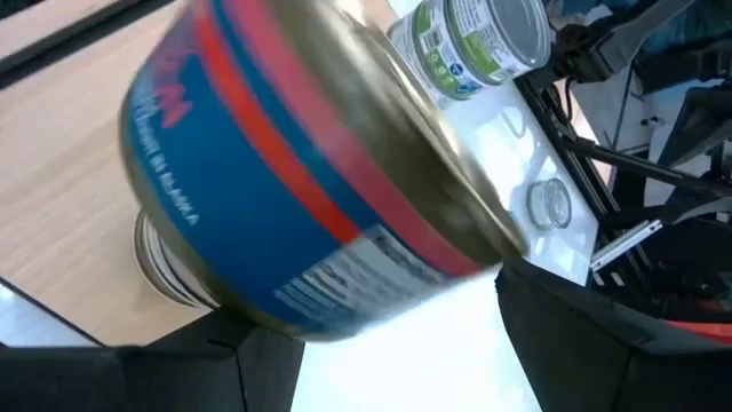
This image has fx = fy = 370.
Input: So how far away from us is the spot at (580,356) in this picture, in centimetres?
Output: 6.9 cm
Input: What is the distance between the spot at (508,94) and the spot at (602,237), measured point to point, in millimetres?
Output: 417 mm
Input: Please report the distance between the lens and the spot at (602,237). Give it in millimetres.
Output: 821 mm
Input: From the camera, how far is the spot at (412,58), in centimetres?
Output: 29.4 cm
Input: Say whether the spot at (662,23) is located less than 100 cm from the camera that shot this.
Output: Yes
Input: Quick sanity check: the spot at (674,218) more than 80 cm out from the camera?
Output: No
